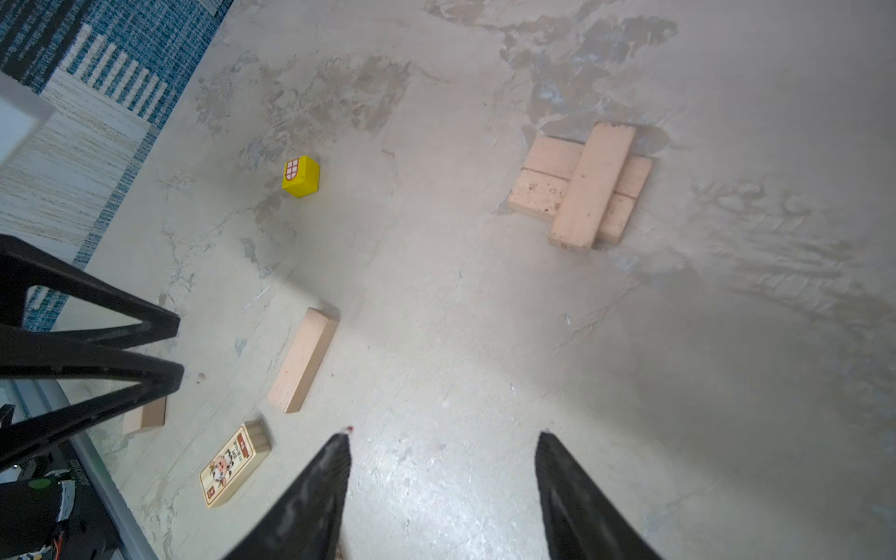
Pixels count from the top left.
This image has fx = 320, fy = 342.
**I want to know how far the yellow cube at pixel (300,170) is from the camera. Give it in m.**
It's 0.304 m away.

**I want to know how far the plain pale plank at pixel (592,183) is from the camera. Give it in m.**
It's 0.187 m away.

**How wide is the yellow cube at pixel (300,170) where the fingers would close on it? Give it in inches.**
Around 1.3 in, I'd say.

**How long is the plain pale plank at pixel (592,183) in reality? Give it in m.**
It's about 0.077 m long.

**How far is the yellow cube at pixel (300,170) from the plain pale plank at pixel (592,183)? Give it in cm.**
Around 25.8 cm.

